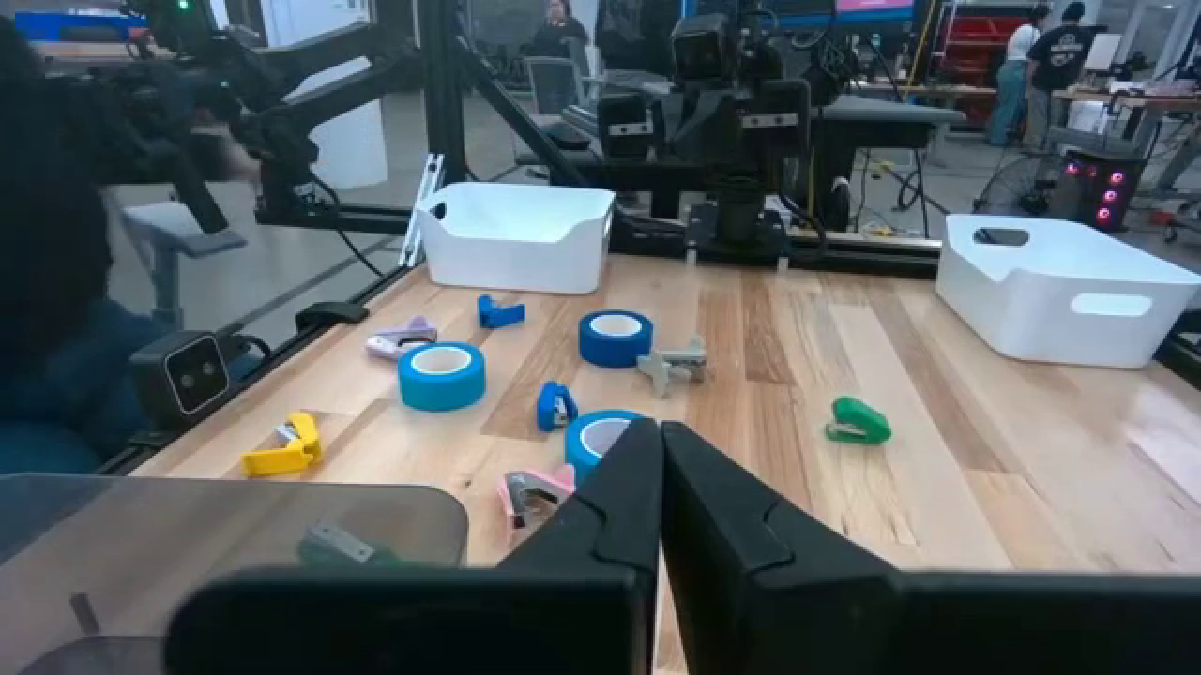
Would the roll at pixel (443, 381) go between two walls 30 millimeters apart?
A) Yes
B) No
B
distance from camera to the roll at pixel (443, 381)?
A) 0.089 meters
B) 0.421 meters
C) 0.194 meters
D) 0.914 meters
B
